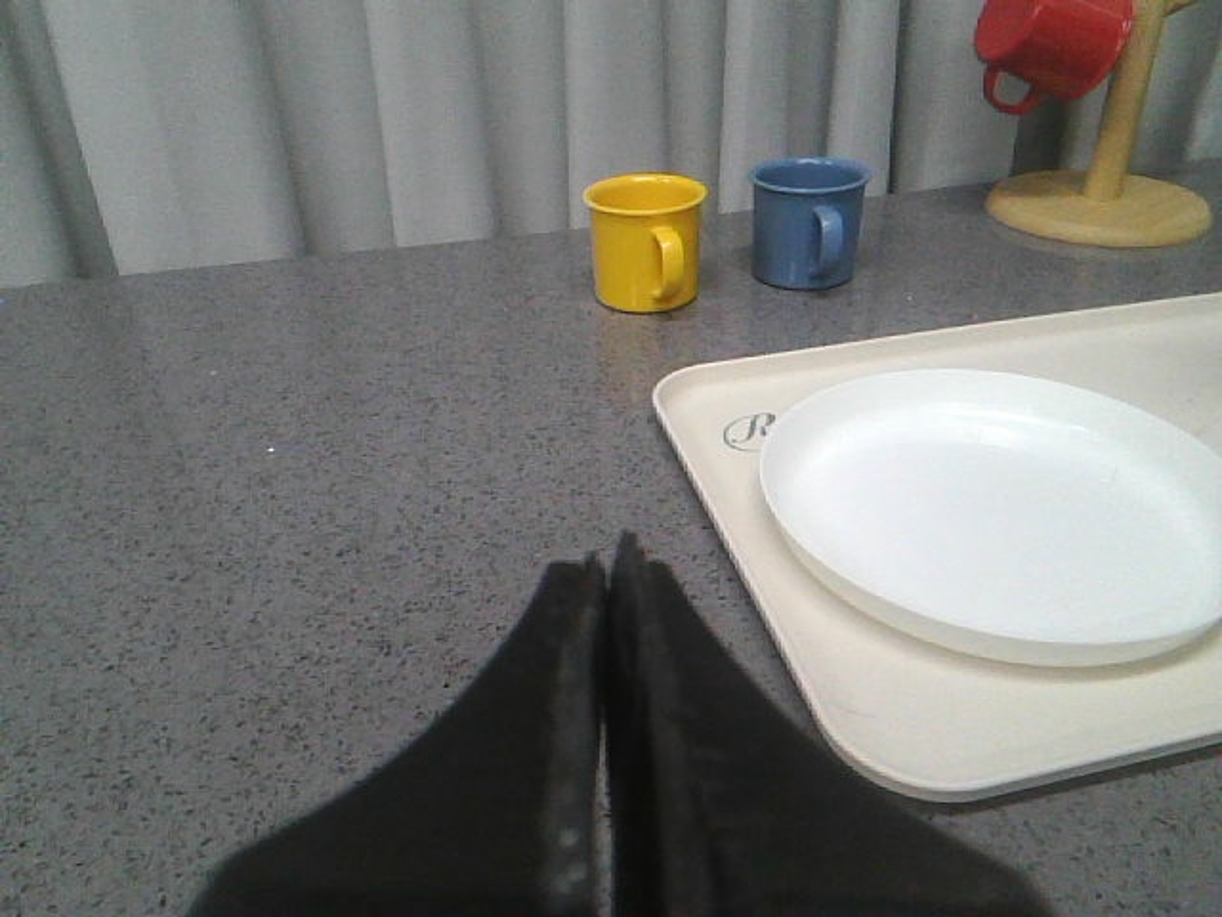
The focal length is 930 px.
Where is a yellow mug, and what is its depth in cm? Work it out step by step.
Pixel: (642, 211)
Edges: (592, 243), (697, 243)
Span in the image = 697 - 592 = 105 px
Physical span ≈ 6.6 cm
Depth = focal length × physical span / span in the image = 930 × 6.6 / 105 = 58.5 cm
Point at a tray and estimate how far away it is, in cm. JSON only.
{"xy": [940, 725], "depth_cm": 29.6}
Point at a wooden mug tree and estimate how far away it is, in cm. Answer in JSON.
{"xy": [1104, 205], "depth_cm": 70.5}
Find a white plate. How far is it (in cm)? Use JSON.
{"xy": [1007, 516], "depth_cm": 38.4}
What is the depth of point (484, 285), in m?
0.644
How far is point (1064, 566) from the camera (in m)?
0.357
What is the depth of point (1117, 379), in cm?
48.9
